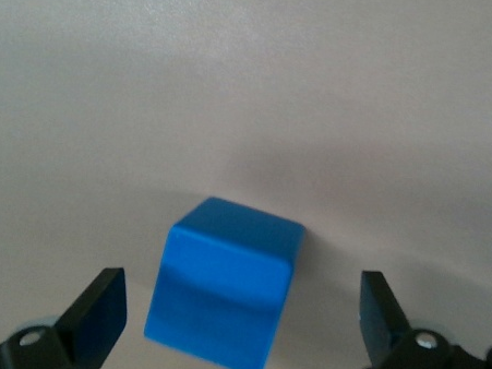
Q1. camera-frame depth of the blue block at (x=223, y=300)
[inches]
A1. 6

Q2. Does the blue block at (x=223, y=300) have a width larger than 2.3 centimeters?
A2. yes

